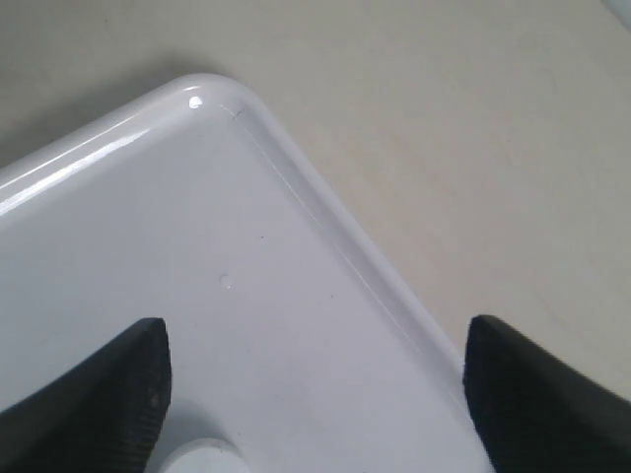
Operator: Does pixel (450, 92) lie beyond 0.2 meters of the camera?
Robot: yep
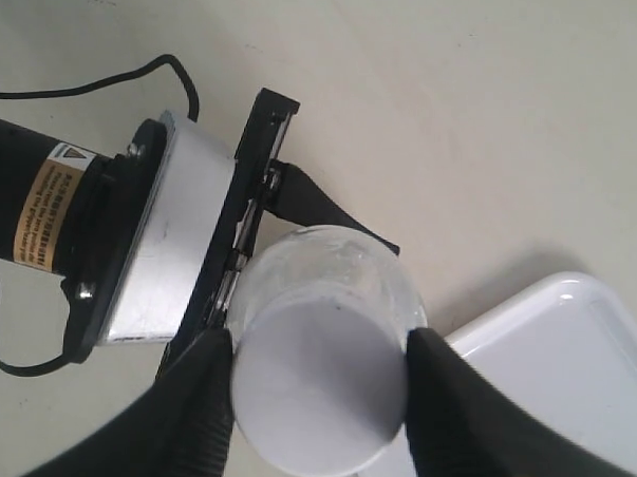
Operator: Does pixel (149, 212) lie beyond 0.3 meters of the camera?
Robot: nope
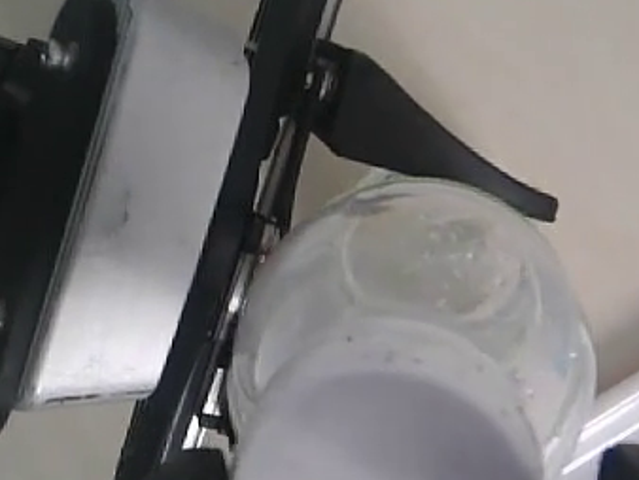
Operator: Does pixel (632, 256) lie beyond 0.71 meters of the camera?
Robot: nope
